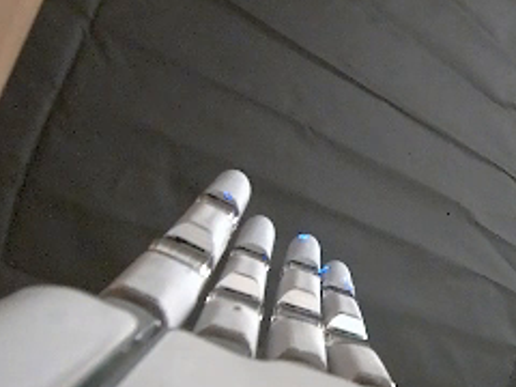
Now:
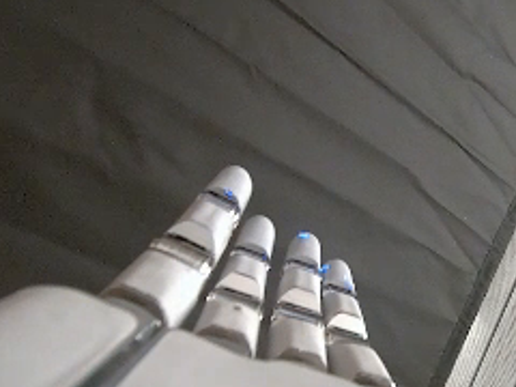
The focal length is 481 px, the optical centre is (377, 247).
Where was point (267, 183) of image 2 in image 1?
[325, 231]
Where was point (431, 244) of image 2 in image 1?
[488, 272]
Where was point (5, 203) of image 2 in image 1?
[101, 282]
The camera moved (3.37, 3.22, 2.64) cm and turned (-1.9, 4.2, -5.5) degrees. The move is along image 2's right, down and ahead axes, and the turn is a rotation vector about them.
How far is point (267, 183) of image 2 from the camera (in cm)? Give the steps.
In image 1: (325, 231)
Lens distortion: small, but non-square pixels can throw off triangulation
Depth by eye ≈ 65.6 cm
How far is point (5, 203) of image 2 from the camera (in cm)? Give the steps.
In image 1: (101, 282)
Lens distortion: small
Without the rotation = (101, 282) rotated by (1.9, -4.2, 5.5) degrees = (51, 238)
Shift in x = 51 - 5 = 46 px
Pixels from centre = 51 - 377 = -326 px
Depth = (focal length × move right - pixels from centre × move ahead) / shift = (481 × 3.37 - (-326) × 2.64) / 46 = (1620.97 - (-860.64)) / 46 = 2481.61 / 46 = 53.9 cm
